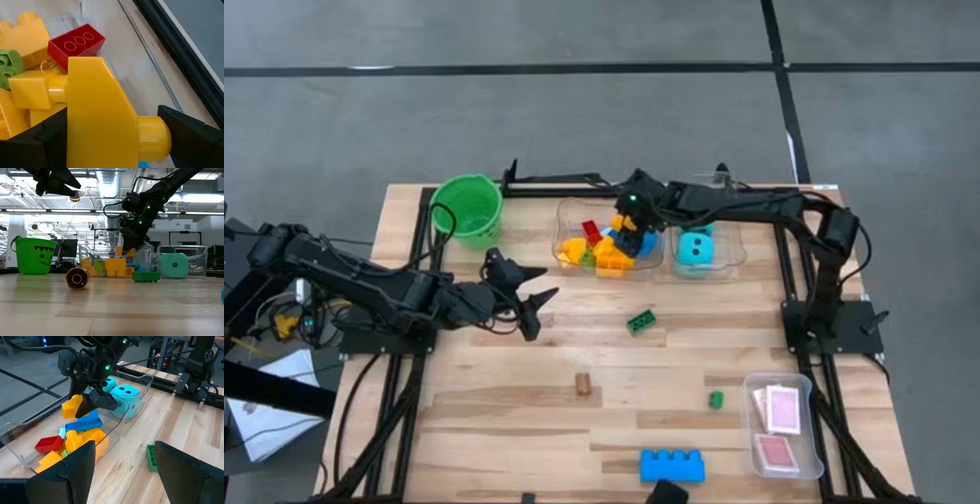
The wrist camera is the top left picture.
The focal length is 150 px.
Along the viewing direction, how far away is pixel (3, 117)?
approx. 128 millimetres
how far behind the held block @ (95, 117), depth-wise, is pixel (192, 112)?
approx. 132 millimetres
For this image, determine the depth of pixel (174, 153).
approx. 85 millimetres
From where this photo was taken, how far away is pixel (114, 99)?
approx. 80 millimetres
